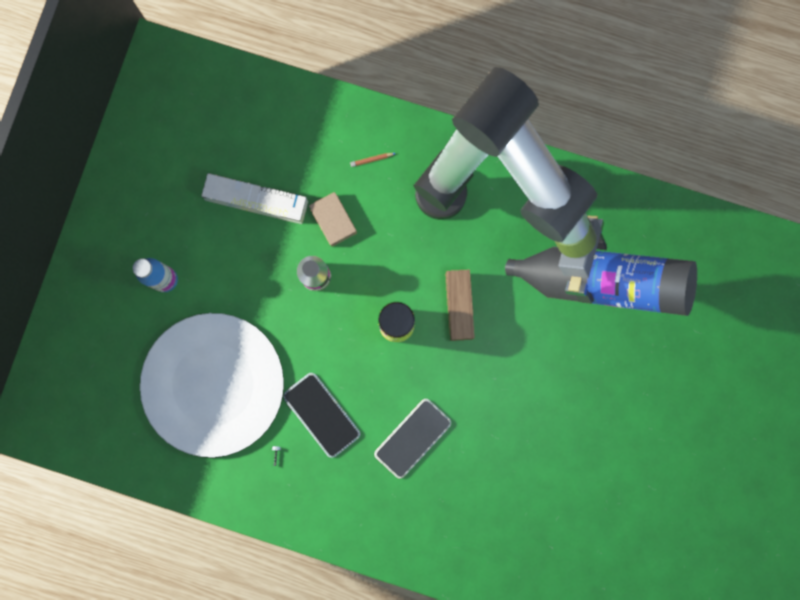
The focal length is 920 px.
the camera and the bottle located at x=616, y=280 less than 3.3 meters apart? yes
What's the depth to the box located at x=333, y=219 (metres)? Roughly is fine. 1.8
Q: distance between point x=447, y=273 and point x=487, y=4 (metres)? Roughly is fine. 1.1
